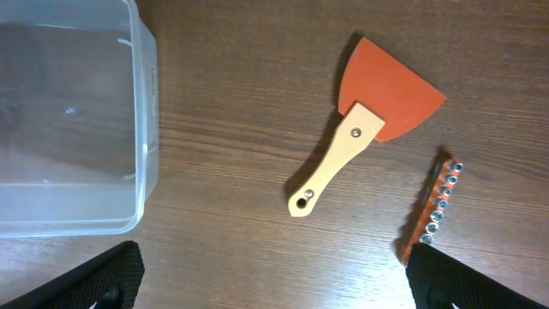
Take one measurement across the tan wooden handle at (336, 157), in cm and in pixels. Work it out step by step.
True size: about 12.9 cm
Endpoints: (291, 215), (371, 112)
Size in pixels = sqrt((371 - 291)^2 + (215 - 112)^2) = 130 px
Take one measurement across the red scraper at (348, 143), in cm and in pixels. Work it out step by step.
True size: about 18.1 cm
Endpoints: (295, 217), (404, 67)
Size in pixels = sqrt((404 - 295)^2 + (217 - 67)^2) = 185 px
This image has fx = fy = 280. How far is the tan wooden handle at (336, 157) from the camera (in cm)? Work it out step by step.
Distance = focal length * true size / size in pixels = 280 * 12.9 / 130 = 27.8 cm
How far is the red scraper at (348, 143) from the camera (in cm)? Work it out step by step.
Distance = focal length * true size / size in pixels = 280 * 18.1 / 185 = 27.4 cm
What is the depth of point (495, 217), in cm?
28.4
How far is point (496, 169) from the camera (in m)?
0.280
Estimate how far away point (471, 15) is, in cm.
26.9
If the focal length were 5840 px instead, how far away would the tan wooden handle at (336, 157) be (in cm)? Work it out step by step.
Distance = focal length * true size / size in pixels = 5840 * 12.9 / 130 = 579.5 cm
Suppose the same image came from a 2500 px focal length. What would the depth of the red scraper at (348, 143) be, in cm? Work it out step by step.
Distance = focal length * true size / size in pixels = 2500 * 18.1 / 185 = 244.6 cm
